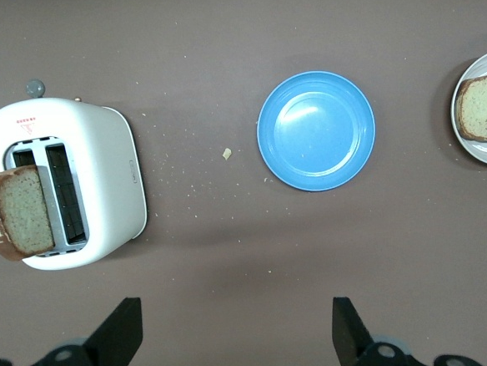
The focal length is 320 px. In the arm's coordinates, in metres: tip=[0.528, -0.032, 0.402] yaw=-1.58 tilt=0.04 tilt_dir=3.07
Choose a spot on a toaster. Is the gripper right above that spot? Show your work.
Toaster: pixel (78, 144)
Where the gripper would land: (253, 187)
Offset right in the image ~ -0.215 m
Offset up in the image ~ 0.082 m
Image right, in the arm's axes = (cos(yaw), sin(yaw)) = (cos(-1.58), sin(-1.58)) = (-0.009, -1.000)
Image up, in the arm's axes = (-sin(yaw), cos(yaw)) = (1.000, -0.009)
Move = offset right * image right + offset up * image up = -0.215 * (-0.009, -1.000) + 0.082 * (1.000, -0.009) = (0.084, 0.214) m
Target = tip + move = (0.528, -0.032) + (0.084, 0.214) = (0.612, 0.182) m
Length of the move = sqrt(0.084**2 + 0.214**2) = 0.230 m
Lined up (within 0.02 m)? 0.230 >= 0.02, so no
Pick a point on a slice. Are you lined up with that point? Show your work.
Slice: pixel (19, 224)
Where the gripper would land: (253, 187)
Offset right in the image ~ -0.261 m
Offset up in the image ~ -0.007 m
Image right, in the arm's axes = (cos(yaw), sin(yaw)) = (cos(-1.58), sin(-1.58)) = (-0.009, -1.000)
Image up, in the arm's axes = (-sin(yaw), cos(yaw)) = (1.000, -0.009)
Move = offset right * image right + offset up * image up = -0.261 * (-0.009, -1.000) + (-0.007) * (1.000, -0.009) = (-0.005, 0.261) m
Target = tip + move = (0.528, -0.032) + (-0.005, 0.261) = (0.523, 0.229) m
Length of the move = sqrt((-0.005)**2 + 0.261**2) = 0.261 m
Lined up (within 0.02 m)? 0.261 >= 0.02, so no
